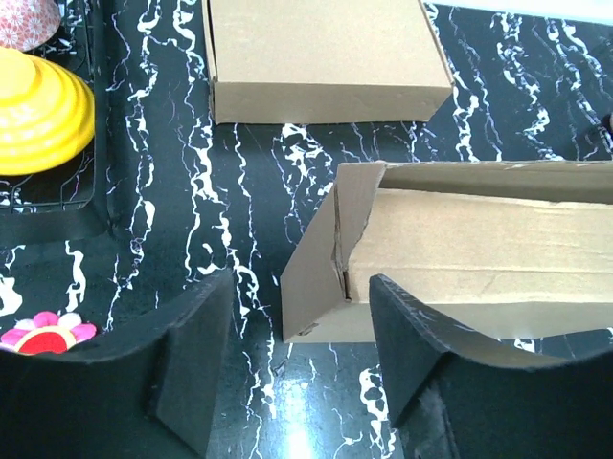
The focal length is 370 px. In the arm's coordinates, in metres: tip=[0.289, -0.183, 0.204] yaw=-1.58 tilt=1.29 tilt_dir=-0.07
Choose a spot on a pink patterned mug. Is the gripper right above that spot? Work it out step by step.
Pink patterned mug: at (29, 21)
Going straight down, the gripper lands at: (258, 343)
Error right in the picture ≈ -0.238 m
Error up in the picture ≈ 0.278 m
Picture right, in the arm's axes = (cos(yaw), sin(yaw)) = (cos(-1.58), sin(-1.58)) = (-0.009, -1.000)
Picture up, in the arm's axes = (-sin(yaw), cos(yaw)) = (1.000, -0.009)
Move = error right × picture right + error up × picture up = -0.238 × (-0.009, -1.000) + 0.278 × (1.000, -0.009) = (0.280, 0.235) m
Target = tip + move = (0.289, -0.183) + (0.280, 0.235) = (0.569, 0.052) m
Distance to move = √(0.280² + 0.235²) = 0.366 m
Lined up (within 0.02 m)? 0.366 ≥ 0.02, so no
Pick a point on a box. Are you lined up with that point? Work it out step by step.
Box: at (313, 61)
Going straight down, the gripper lands at: (258, 343)
Error right in the picture ≈ 0.033 m
Error up in the picture ≈ 0.270 m
Picture right, in the arm's axes = (cos(yaw), sin(yaw)) = (cos(-1.58), sin(-1.58)) = (-0.009, -1.000)
Picture up, in the arm's axes = (-sin(yaw), cos(yaw)) = (1.000, -0.009)
Move = error right × picture right + error up × picture up = 0.033 × (-0.009, -1.000) + 0.270 × (1.000, -0.009) = (0.270, -0.035) m
Target = tip + move = (0.289, -0.183) + (0.270, -0.035) = (0.559, -0.218) m
Distance to move = √(0.270² + (-0.035)²) = 0.272 m
Lined up (within 0.02 m)? 0.272 ≥ 0.02, so no
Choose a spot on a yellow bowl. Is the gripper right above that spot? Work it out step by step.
Yellow bowl: at (48, 119)
Going straight down, the gripper lands at: (258, 343)
Error right in the picture ≈ -0.188 m
Error up in the picture ≈ 0.162 m
Picture right, in the arm's axes = (cos(yaw), sin(yaw)) = (cos(-1.58), sin(-1.58)) = (-0.009, -1.000)
Picture up, in the arm's axes = (-sin(yaw), cos(yaw)) = (1.000, -0.009)
Move = error right × picture right + error up × picture up = -0.188 × (-0.009, -1.000) + 0.162 × (1.000, -0.009) = (0.164, 0.187) m
Target = tip + move = (0.289, -0.183) + (0.164, 0.187) = (0.453, 0.004) m
Distance to move = √(0.164² + 0.187²) = 0.249 m
Lined up (within 0.02 m)? 0.249 ≥ 0.02, so no
